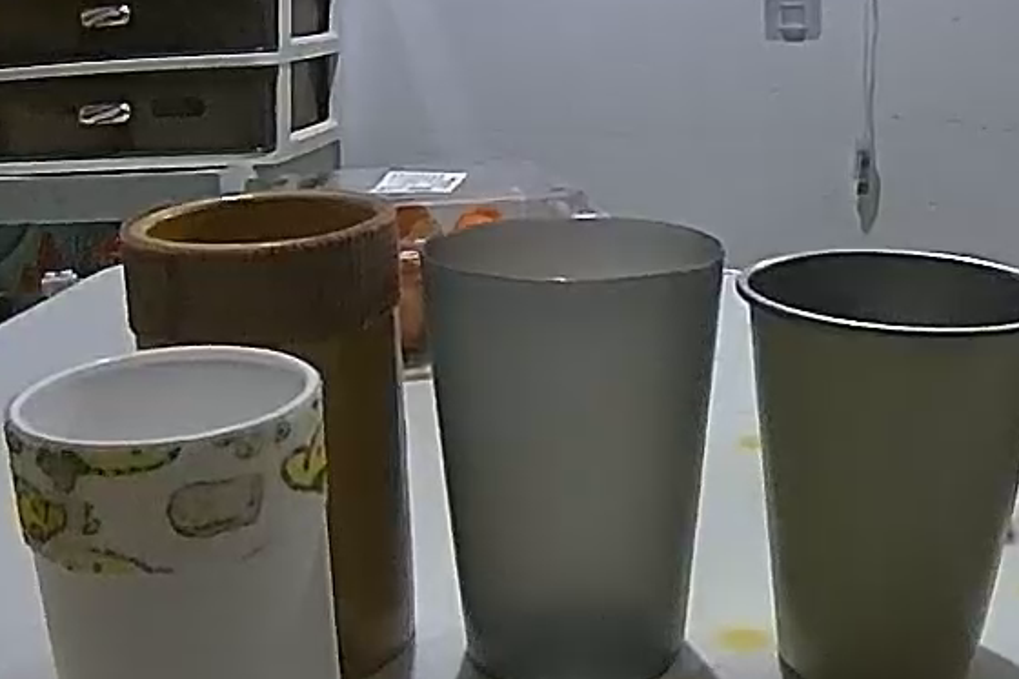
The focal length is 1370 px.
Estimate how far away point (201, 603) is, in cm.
24.3
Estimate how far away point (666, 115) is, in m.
1.369
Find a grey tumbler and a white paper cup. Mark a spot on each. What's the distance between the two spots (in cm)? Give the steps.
Grey tumbler: pixel (570, 328), depth ≈ 31.2 cm
White paper cup: pixel (164, 477), depth ≈ 23.2 cm
Offset in the image plane ≈ 7.4 cm
Depth offset = 31.2 - 23.2 = 8.0 cm
Straight-line distance = √(offset in the image plane² + depth offset²) = √(7.4² + 8.0²) = 10.9 cm
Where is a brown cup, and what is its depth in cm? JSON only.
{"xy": [266, 272], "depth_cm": 30.7}
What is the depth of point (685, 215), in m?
1.398
